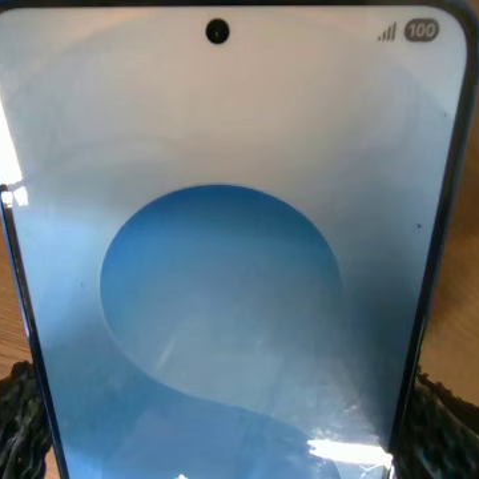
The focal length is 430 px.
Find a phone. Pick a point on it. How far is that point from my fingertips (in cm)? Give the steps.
Where the fingertips would meet: pixel (227, 393), depth ≈ 9.5 cm
Phone: pixel (224, 139), depth ≈ 6.9 cm
Ahead = object depth − fingertip depth = 6.9 − 9.5 = -2.6 cm
Right of the fingertips ≈ 0.0 cm
Down from the fingertips ≈ -5.0 cm
Distance = √(ahead² + right² + down²) = √((-2.6)² + 0.0² + (-5.0)²) = 5.6 cm
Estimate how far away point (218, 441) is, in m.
0.093
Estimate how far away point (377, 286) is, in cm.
7.8
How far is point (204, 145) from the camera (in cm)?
6.9
